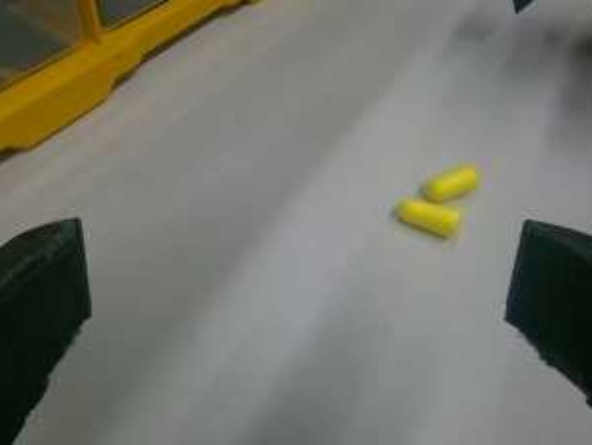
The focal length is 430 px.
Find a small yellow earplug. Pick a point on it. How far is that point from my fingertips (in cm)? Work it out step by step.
Where the fingertips would meet: at (296, 234), depth ≈ 11.4 cm
Small yellow earplug: at (437, 218), depth ≈ 18.4 cm
Forward = object depth - fingertip depth = 18.4 - 11.4 = 7.0 cm
Right of the fingertips ≈ 6.7 cm
Down from the fingertips ≈ -0.2 cm
Distance = √(forward² + right² + down²) = √(7.0² + 6.7² + (-0.2)²) = 9.7 cm
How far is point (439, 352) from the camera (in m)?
0.159
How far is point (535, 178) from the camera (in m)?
0.220
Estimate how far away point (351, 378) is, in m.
0.151
